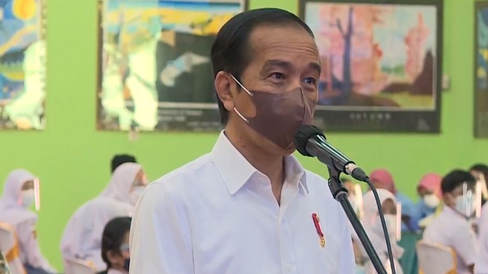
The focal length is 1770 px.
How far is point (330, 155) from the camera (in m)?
2.845
